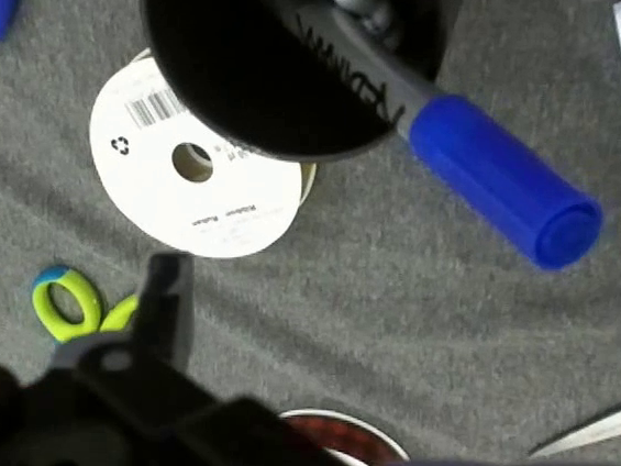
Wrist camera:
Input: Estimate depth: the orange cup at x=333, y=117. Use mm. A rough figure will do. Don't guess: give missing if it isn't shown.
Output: missing
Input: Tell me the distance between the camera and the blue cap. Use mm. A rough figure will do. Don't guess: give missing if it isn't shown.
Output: Around 160 mm
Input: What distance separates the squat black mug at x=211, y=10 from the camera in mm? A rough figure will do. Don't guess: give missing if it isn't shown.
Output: Around 241 mm
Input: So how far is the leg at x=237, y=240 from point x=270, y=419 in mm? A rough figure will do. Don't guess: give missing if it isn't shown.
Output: missing
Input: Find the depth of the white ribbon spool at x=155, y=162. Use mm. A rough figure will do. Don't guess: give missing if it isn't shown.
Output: Around 361 mm
